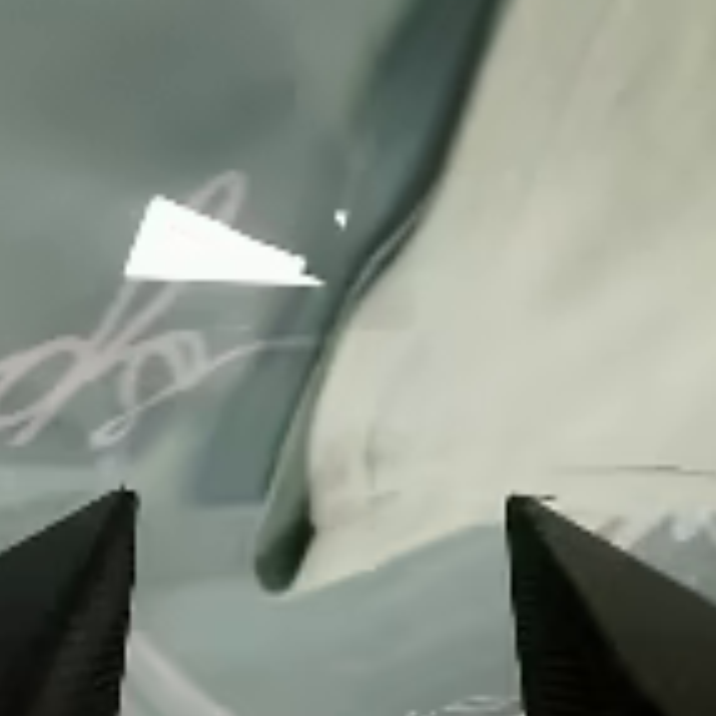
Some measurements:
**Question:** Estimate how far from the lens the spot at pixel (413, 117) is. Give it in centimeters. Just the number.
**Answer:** 16.8

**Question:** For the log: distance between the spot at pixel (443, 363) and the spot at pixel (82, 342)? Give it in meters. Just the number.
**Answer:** 0.065

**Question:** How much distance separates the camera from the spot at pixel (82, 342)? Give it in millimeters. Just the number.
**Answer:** 169

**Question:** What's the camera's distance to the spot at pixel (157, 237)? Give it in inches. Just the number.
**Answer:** 6.4

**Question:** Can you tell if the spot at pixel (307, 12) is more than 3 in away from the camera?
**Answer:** Yes

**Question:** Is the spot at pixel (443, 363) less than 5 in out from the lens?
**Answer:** No

